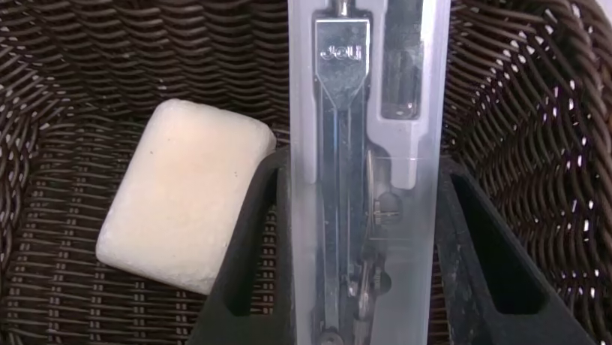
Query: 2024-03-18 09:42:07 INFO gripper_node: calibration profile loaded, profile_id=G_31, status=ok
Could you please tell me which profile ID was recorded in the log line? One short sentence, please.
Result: The recorded profile ID is G_31.
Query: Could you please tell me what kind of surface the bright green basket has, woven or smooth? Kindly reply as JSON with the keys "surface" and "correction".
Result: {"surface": "woven", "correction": "The basket is dark brown, not bright green."}
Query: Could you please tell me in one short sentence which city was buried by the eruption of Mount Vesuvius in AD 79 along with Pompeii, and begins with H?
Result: The city was Herculaneum.
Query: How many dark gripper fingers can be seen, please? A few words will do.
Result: Two gripper fingers.
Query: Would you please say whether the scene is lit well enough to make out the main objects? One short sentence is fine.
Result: Yes, the scene is lit well enough to make out the main objects clearly.
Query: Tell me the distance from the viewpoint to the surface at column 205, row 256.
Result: around 214 millimeters
